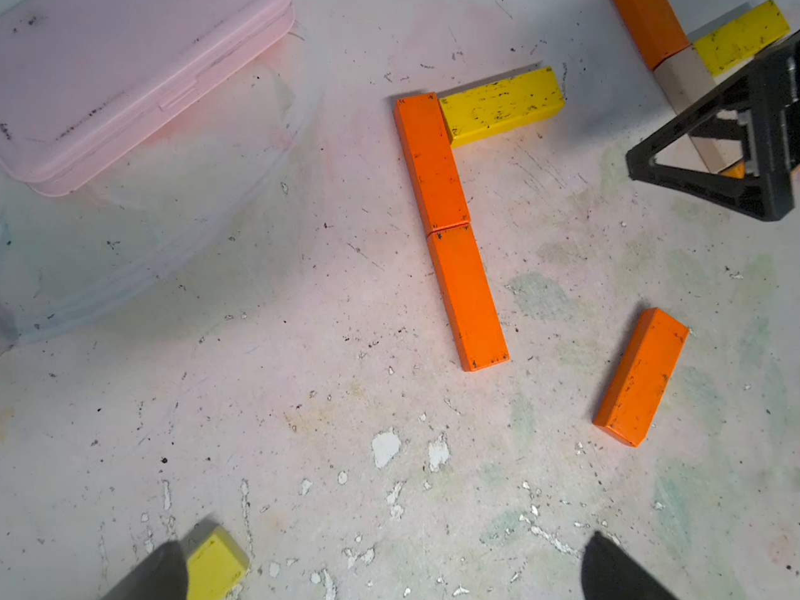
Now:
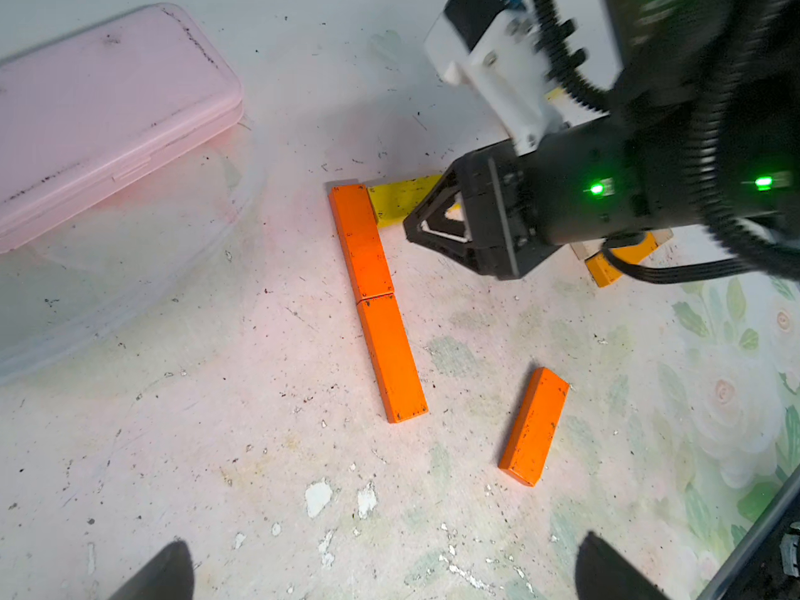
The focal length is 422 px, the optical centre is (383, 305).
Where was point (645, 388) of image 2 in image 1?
[792, 336]
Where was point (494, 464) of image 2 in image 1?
[588, 419]
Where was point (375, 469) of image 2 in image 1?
[448, 420]
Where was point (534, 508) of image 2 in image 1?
[635, 471]
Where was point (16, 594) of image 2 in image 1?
[103, 522]
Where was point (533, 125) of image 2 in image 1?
moved
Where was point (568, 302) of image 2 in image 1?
[691, 227]
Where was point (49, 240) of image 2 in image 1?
[106, 179]
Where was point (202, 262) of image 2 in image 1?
[257, 196]
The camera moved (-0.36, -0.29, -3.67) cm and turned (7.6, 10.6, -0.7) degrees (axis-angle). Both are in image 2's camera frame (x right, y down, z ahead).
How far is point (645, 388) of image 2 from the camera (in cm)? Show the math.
Match in image 1: (792, 336)
Lens distortion: small
Corrected for the turn = (792, 336) rotated by (-7.6, -10.6, 0.7) degrees = (667, 389)
Disparity in x = 667 − 645 = 22 px
Pixels from centre = 667 − 383 = 284 px
Depth = (focal length × move right − pixels from centre × move ahead) / disparity = (422 × (-0.36) − 284 × (-3.67)) / 22 = (-151.92 − (-1042.28)) / 22 = 890.36 / 22 = 40.5 cm
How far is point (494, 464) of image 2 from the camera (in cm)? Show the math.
Match in image 1: (588, 419)
Lens distortion: small, but non-square pixels can throw off triangulation
Estimated depth ≈ 33.8 cm
